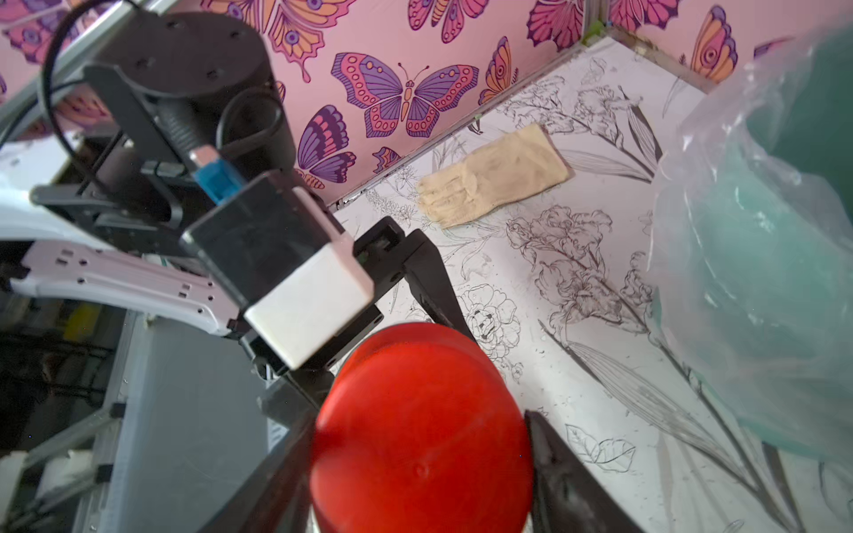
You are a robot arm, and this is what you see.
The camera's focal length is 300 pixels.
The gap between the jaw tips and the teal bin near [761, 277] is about 0.18 m.
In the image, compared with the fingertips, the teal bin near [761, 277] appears higher.
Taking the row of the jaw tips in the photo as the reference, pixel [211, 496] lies below it.
